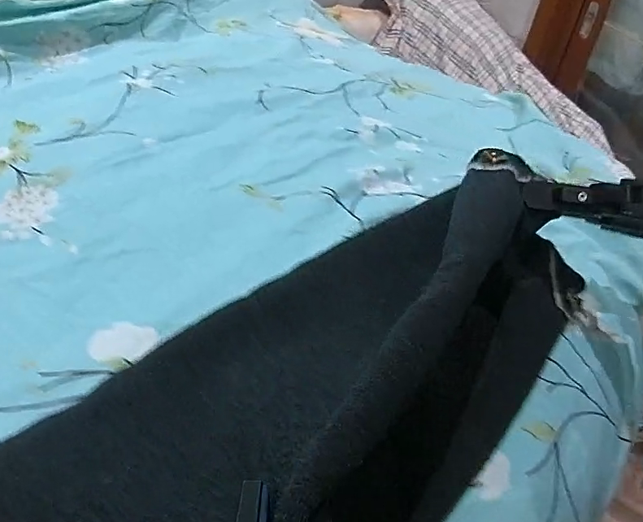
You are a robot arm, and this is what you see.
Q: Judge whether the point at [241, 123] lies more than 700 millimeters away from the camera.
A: no
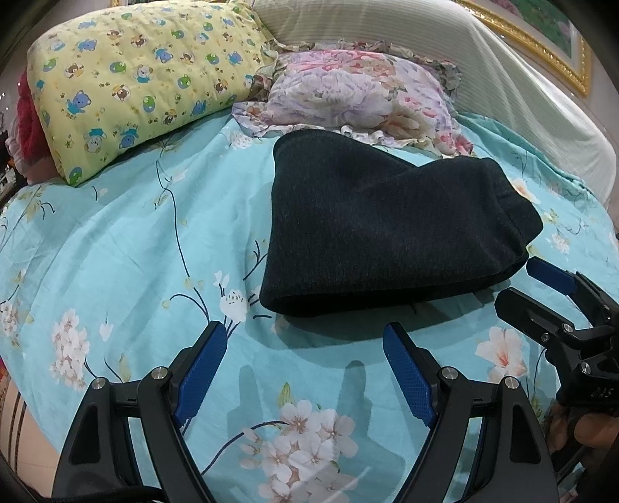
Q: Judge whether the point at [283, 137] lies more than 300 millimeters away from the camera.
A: no
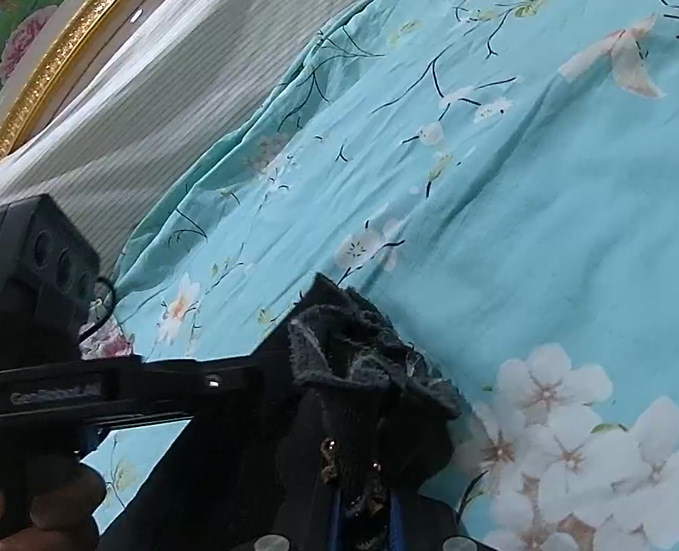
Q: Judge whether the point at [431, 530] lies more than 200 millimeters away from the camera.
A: no
